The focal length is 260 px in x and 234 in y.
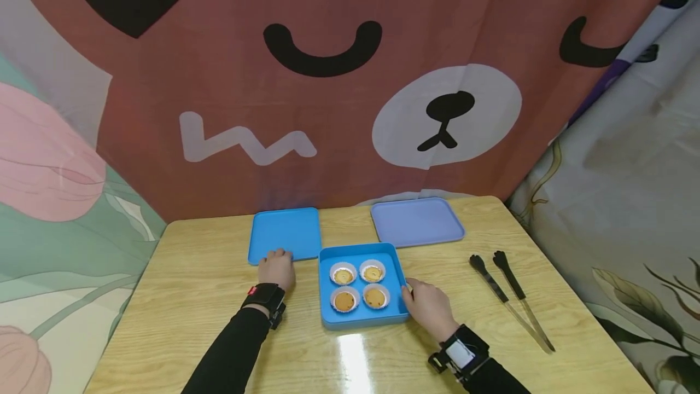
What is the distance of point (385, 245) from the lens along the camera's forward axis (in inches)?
25.16

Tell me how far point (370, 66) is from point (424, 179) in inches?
14.78

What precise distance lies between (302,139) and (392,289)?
421 millimetres

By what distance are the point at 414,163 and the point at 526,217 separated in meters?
0.386

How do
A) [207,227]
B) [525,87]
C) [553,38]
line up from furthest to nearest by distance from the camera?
[207,227], [525,87], [553,38]

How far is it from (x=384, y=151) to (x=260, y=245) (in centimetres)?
41.5

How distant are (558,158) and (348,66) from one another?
0.600 m

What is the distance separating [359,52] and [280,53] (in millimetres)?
130

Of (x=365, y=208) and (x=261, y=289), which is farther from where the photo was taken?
(x=365, y=208)

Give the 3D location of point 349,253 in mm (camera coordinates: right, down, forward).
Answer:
(5, 151, 623)

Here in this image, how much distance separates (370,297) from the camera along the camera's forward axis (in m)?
0.569

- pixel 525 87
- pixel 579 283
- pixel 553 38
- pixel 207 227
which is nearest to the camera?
pixel 553 38

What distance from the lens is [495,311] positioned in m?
0.558

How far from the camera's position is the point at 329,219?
77.4 cm

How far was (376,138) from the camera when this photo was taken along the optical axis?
23.05 inches

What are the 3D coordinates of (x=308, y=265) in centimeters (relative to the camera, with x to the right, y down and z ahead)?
(-9.9, 19.2, 64.9)

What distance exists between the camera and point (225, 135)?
0.545m

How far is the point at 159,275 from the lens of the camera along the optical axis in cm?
63.0

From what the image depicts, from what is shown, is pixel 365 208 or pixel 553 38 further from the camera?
pixel 365 208

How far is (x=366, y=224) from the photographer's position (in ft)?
2.421

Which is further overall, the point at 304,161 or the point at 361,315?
the point at 304,161

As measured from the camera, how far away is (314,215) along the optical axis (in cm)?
75.0

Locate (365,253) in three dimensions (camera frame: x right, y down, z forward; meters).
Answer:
(0.043, 0.151, 0.629)
